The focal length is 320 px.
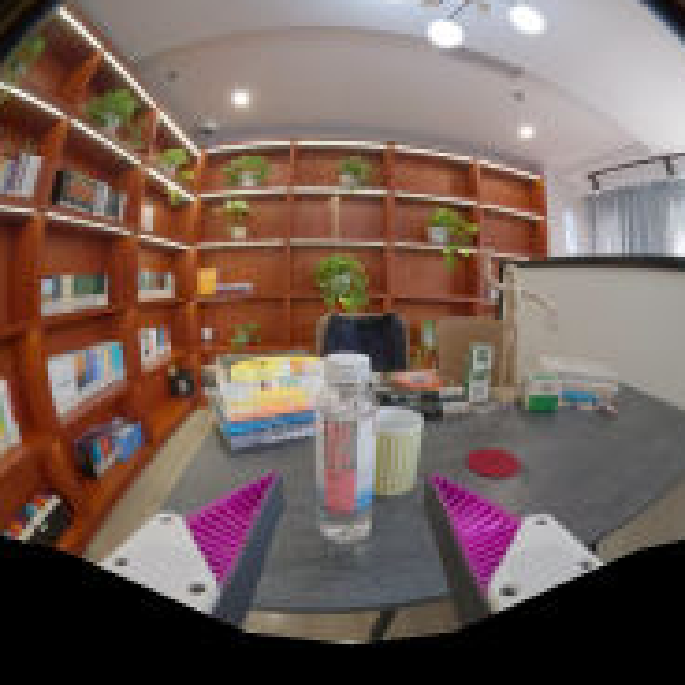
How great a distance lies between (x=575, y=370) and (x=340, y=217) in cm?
238.7

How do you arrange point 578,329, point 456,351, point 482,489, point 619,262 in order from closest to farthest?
point 482,489
point 619,262
point 578,329
point 456,351

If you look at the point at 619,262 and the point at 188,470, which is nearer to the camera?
the point at 188,470

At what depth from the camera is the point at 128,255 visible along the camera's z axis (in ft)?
5.270

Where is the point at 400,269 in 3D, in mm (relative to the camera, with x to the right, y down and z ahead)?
(498, -632, 2750)

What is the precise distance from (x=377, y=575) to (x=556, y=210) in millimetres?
3407

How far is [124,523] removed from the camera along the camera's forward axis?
117.2cm

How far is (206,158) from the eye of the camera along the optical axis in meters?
2.435

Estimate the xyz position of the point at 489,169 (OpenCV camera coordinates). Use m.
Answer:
(1.401, -1.680, 2.575)

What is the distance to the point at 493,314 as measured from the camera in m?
2.725

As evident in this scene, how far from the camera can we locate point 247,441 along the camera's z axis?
1.656 ft

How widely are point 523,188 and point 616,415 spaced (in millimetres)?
2973

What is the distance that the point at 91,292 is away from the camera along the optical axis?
1389 millimetres

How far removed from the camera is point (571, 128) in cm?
165.1

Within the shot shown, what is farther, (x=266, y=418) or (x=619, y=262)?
(x=619, y=262)

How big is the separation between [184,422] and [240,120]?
8.681 ft

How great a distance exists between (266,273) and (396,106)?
1812mm

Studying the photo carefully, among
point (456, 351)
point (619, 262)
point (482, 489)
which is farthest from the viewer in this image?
point (456, 351)

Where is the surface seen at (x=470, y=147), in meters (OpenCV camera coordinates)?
(1.185, -1.841, 2.465)

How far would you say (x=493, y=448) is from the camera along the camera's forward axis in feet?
1.603

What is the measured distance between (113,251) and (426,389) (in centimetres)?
197.1

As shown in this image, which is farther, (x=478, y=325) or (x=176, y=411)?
(x=176, y=411)

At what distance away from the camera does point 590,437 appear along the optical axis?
0.475m
